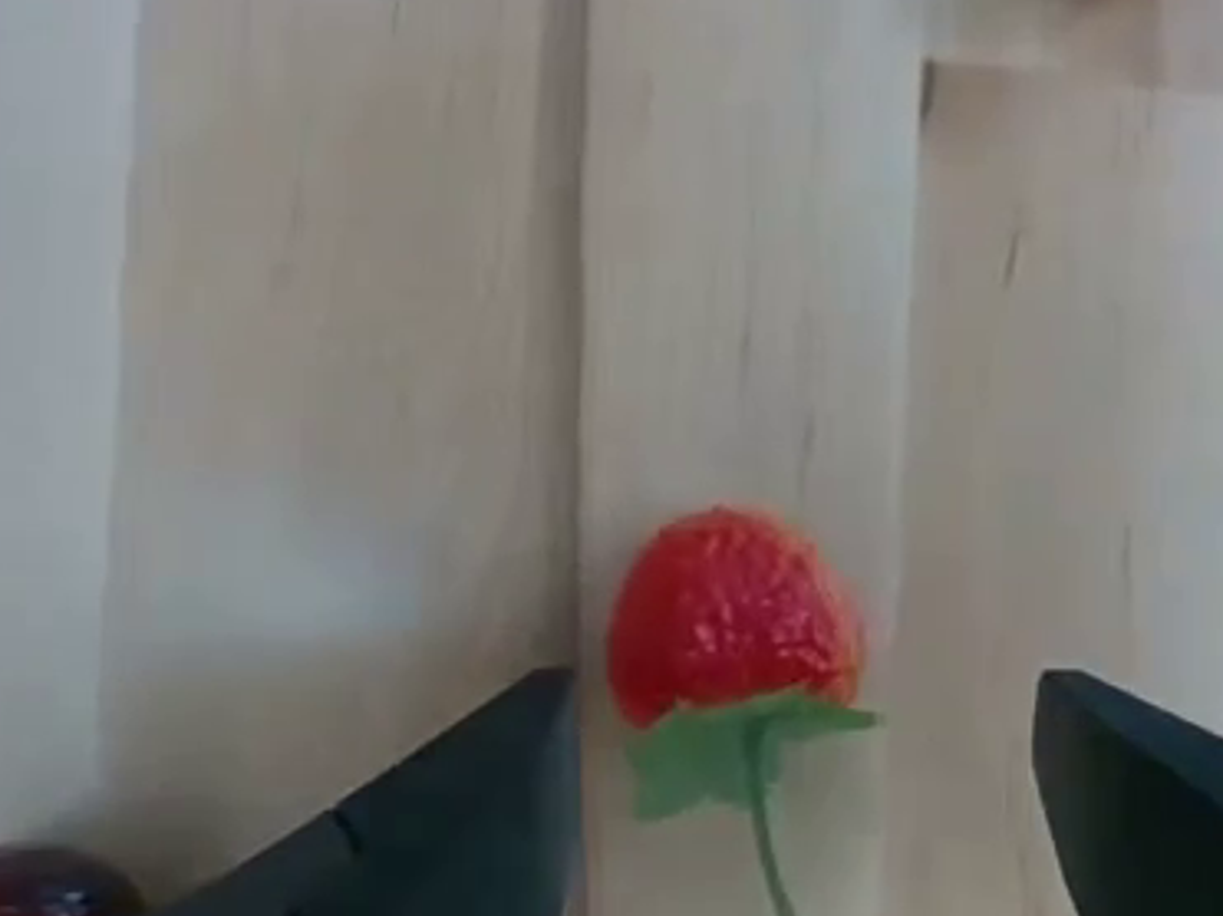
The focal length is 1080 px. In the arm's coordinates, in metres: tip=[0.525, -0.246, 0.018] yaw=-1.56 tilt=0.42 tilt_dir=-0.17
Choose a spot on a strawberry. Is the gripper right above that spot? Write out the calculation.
Strawberry: pixel (736, 617)
Going straight down, the gripper lands at: (831, 707)
Gap right in the image ≈ -0.011 m
Gap up in the image ≈ 0.009 m
Image right, in the arm's axes = (cos(yaw), sin(yaw)) = (cos(-1.56), sin(-1.56)) = (0.011, -1.000)
Image up, in the arm's axes = (-sin(yaw), cos(yaw)) = (1.000, 0.011)
Move = gap right × image right + gap up × image up = -0.011 × (0.011, -1.000) + 0.009 × (1.000, 0.011) = (0.009, 0.011) m
New position = tip + move = (0.525, -0.246) + (0.009, 0.011) = (0.534, -0.235) m
Distance to move = √(0.009² + 0.011²) = 0.014 m
Lined up (within 0.02 m)? 0.014 < 0.02, so yes
